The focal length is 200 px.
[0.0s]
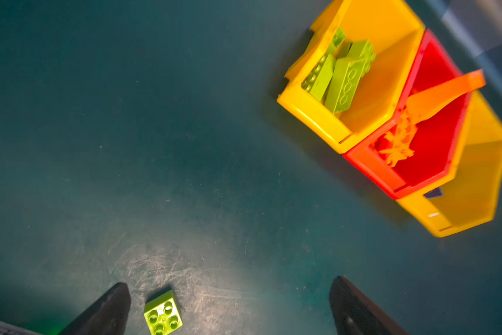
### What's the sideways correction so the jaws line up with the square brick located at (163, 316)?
6.5 cm left

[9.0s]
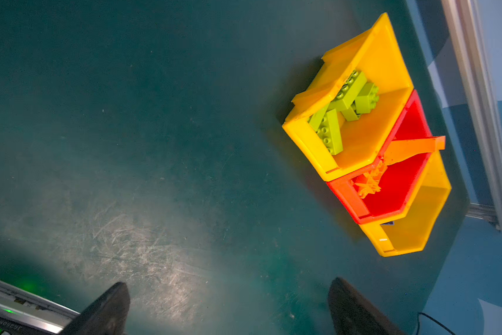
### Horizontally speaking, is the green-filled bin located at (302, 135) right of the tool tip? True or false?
true

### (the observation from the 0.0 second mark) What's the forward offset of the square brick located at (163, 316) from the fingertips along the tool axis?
6.1 cm

